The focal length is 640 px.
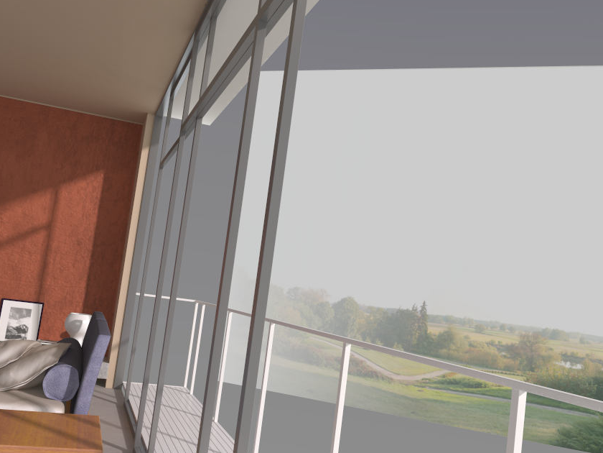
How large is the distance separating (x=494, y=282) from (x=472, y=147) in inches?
192

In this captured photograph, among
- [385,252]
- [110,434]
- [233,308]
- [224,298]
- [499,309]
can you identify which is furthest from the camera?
[233,308]

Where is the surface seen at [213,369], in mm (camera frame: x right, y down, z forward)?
(-350, 569, 2513)

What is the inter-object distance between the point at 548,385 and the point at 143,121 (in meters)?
17.7

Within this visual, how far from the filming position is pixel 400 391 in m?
22.5

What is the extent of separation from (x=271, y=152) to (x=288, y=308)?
630cm

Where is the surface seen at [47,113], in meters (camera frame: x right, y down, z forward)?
(-3.03, -1.35, 7.55)

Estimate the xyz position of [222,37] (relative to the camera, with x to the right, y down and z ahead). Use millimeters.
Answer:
(-613, -1453, 4921)

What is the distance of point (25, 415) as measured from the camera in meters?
2.84

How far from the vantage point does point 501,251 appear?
22.1 meters

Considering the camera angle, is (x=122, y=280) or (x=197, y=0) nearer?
(x=197, y=0)

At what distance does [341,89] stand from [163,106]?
18.8 meters

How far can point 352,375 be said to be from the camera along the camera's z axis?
23.2 meters

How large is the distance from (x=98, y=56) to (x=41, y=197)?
8.15 ft

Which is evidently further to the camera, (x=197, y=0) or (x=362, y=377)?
(x=362, y=377)

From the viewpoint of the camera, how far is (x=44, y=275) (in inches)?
292

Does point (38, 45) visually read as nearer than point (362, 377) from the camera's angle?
Yes

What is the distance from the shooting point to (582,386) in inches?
810

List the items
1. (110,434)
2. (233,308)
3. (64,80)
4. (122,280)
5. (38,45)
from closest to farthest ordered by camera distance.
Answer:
(110,434)
(38,45)
(64,80)
(122,280)
(233,308)

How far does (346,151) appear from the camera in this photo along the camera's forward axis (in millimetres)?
24600

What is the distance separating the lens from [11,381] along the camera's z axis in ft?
10.9

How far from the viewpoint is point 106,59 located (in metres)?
5.72

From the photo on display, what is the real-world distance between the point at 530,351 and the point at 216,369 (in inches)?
814
